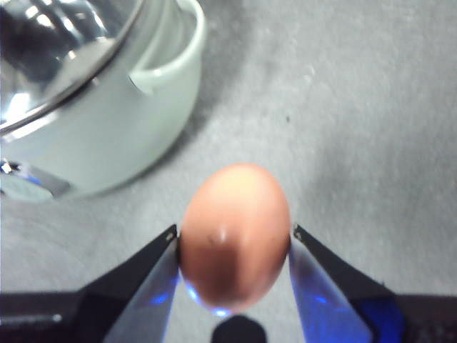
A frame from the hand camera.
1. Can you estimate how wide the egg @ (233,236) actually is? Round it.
4 centimetres
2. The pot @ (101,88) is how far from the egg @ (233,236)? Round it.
15 centimetres
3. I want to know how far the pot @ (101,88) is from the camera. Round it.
20 centimetres
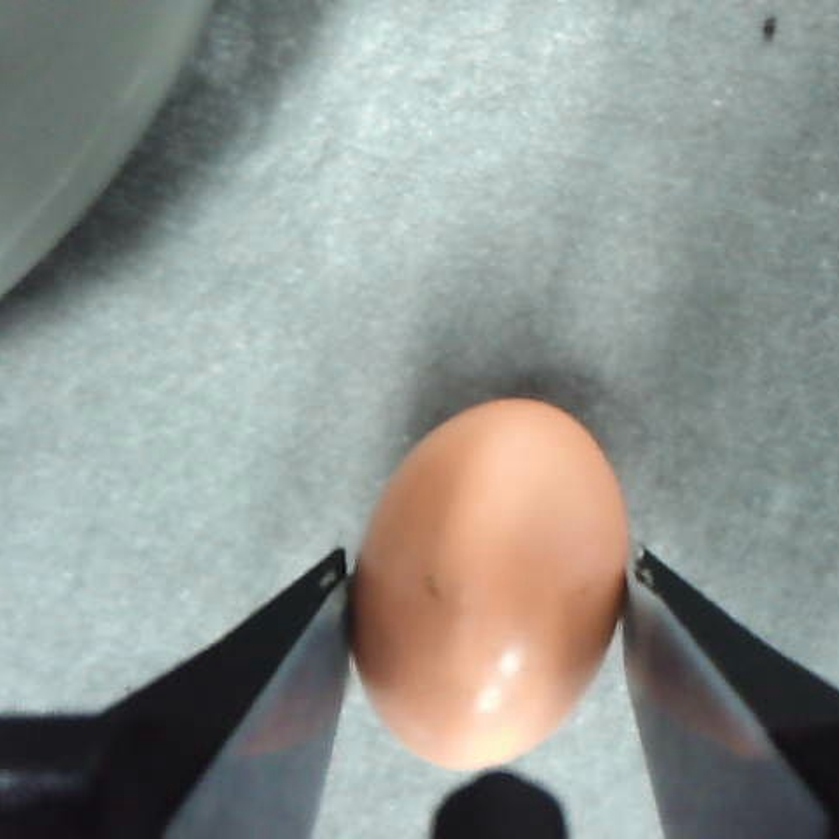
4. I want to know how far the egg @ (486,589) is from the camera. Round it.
11 centimetres
